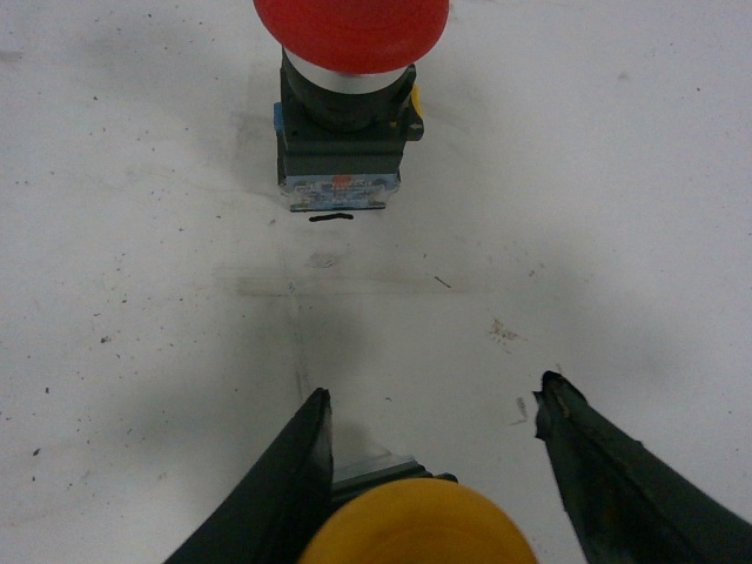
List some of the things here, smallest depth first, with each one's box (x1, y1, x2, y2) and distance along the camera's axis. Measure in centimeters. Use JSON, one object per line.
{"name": "yellow push button", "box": [298, 478, 537, 564], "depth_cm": 6.8}
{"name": "red emergency stop button", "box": [254, 0, 449, 74], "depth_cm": 8.9}

